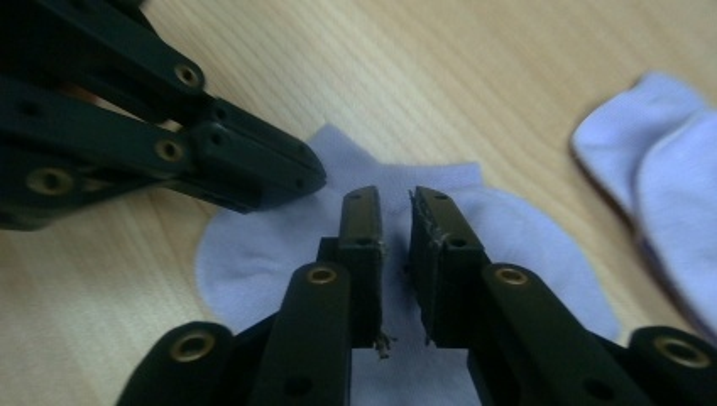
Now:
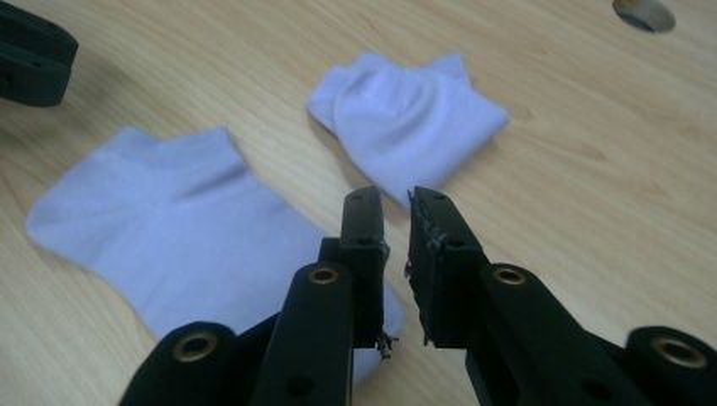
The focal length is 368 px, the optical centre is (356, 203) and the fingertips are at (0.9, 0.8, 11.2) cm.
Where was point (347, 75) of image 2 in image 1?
[643, 109]
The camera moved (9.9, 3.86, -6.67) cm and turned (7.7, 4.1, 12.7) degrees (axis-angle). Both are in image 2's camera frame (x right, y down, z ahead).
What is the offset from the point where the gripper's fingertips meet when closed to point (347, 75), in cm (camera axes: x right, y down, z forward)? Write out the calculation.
Same point in image 1: (643, 109)
Lens distortion: small
Corrected for the turn = (643, 109) rotated by (-7.7, -4.1, -12.7) degrees = (575, 110)
Parallax in x = 575 − 347 = 228 px
Pixels from centre = 575 − 356 = 219 px
Depth = (focal length × move right − pixels from centre × move ahead) ÷ parallax = (368 × 9.9 − 219 × (-6.67)) ÷ 228 = (3643.2 − (-1460.73)) ÷ 228 = 5103.93 ÷ 228 = 22.4 cm
Right of the camera = (x − centre x) × depth ÷ focal length = (347 − 356) × 22.4 ÷ 368 = -0.5 cm
Down from the camera = (y − centre y) × depth ÷ focal length = (75 − 203) × 22.4 ÷ 368 = -7.8 cm
Offset = (right, down, depth) − fingertips = (-0.5, -7.8, 22.4) − (0.9, 0.8, 11.2) = (-1.4, -8.6, 11.2) cm
Between the fingers? no
